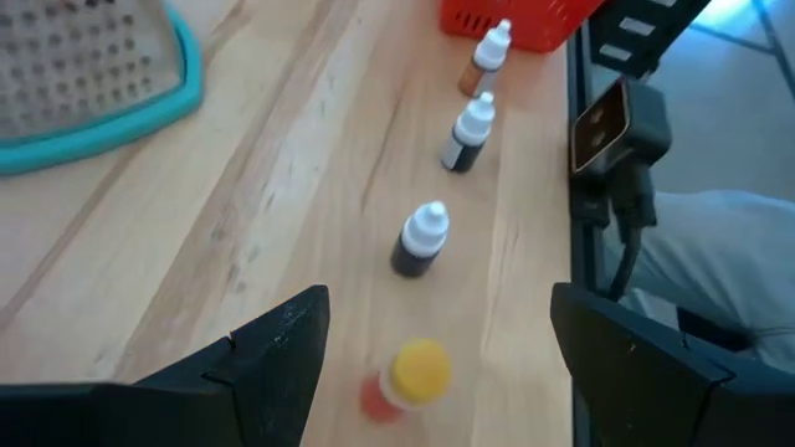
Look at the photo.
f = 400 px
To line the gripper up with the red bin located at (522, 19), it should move 0.070 m right and 0.095 m up.
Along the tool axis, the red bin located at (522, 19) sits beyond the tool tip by 0.203 m.
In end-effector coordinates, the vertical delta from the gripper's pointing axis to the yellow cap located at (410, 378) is 0.035 m down.
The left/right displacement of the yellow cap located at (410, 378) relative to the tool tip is 0.007 m left.
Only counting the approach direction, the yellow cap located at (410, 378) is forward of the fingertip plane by 0.009 m.
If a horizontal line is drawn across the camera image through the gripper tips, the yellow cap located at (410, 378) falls below it.
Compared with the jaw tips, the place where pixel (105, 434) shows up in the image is lower.
